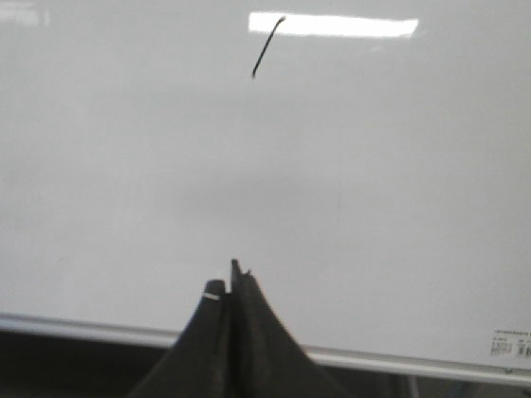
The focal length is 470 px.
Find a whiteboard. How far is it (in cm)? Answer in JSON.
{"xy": [110, 156], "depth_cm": 43.4}
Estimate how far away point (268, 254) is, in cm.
44.0
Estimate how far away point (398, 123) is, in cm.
39.9
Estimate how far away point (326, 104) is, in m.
0.402
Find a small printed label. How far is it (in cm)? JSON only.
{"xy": [508, 343], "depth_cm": 43.5}
